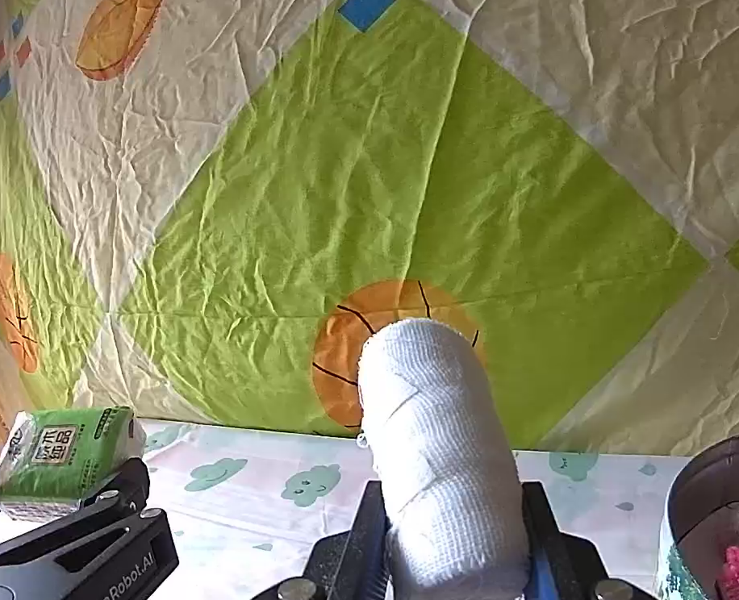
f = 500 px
distance camera point (590, 260)
Roughly is fine.

13 in

camera to point (280, 6) distance pls
Roughly is fine.

15 in

Compare the depth of point (546, 247) and point (63, 429); which is closer to the camera?

point (63, 429)

From where the camera sits, does point (508, 571) lie nearer than point (324, 332)?

yes

How far off is point (556, 389) from whoever took this picture? Roughly is fine.

15 in

how far is it point (324, 332) to point (546, 247)
Roughly is fine.

7 in

